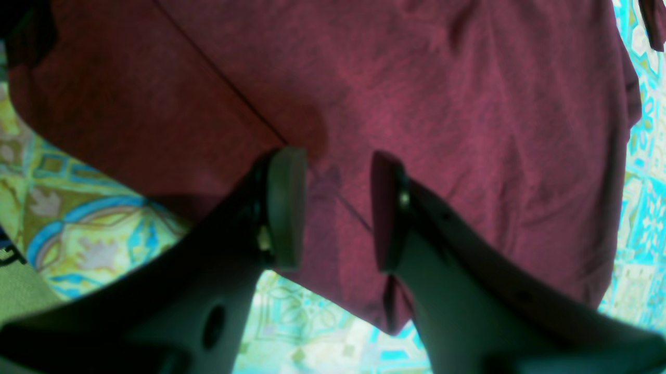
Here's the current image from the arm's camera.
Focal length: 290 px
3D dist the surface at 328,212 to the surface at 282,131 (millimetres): 48
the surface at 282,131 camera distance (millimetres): 141
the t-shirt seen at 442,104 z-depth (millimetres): 169
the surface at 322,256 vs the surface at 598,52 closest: surface at 322,256
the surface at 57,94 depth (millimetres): 113
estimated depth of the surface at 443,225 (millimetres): 72
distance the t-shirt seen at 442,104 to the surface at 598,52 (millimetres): 154
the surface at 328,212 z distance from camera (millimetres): 153
